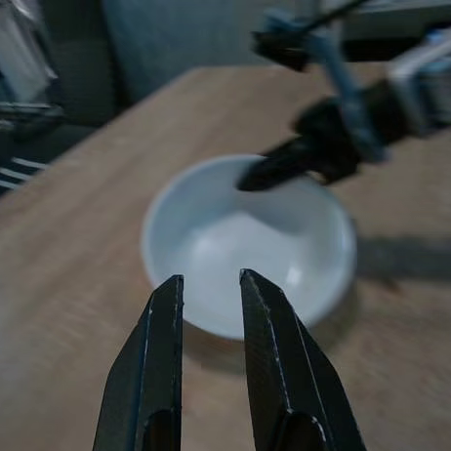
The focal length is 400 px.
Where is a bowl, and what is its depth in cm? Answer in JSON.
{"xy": [207, 229], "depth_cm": 36.4}
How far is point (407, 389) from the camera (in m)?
0.257
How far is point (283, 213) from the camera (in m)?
0.348
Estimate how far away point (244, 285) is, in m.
0.098
